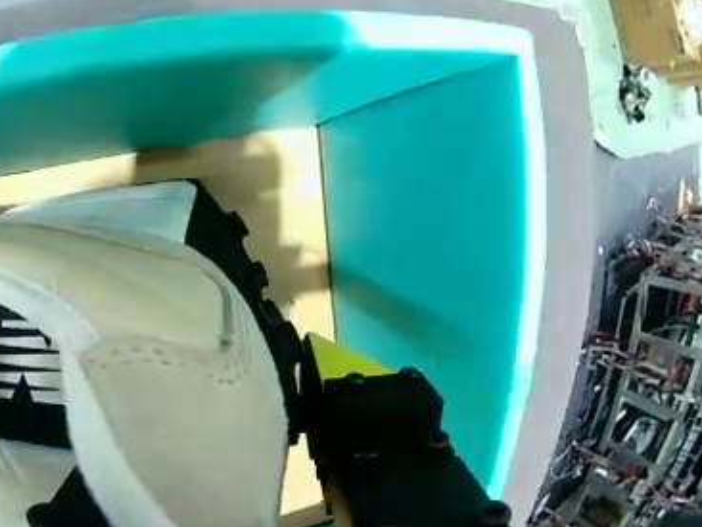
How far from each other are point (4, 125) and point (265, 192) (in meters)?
0.139

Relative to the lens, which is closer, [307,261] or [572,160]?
[307,261]

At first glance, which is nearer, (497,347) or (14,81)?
(14,81)

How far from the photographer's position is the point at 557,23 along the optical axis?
0.901 ft

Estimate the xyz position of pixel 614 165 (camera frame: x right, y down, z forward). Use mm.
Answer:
(1311, -388, 1641)

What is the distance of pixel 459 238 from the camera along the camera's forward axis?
11.5cm

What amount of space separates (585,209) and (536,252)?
0.293 meters

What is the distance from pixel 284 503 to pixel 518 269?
0.797 ft

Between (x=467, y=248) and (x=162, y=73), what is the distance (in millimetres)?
90

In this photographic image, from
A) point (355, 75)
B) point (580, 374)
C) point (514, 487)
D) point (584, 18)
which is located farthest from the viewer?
point (580, 374)

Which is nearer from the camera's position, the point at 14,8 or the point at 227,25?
the point at 227,25

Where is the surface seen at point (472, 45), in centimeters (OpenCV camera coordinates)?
(2.7, -4.2, 7.2)

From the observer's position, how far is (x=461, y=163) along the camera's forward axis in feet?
0.349

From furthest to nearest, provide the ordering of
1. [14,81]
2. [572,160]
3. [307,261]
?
[572,160] > [307,261] > [14,81]

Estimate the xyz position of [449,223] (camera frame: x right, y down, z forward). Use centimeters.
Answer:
(2.9, -1.1, 11.8)

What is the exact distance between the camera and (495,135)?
0.091 meters

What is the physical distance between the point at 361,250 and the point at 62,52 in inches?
5.74

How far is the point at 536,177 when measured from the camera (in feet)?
0.289

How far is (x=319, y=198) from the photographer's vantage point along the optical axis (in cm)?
20.7

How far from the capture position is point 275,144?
19.0 centimetres

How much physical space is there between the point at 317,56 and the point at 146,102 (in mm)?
41

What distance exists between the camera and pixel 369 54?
6.7 centimetres

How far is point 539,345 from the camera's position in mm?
335
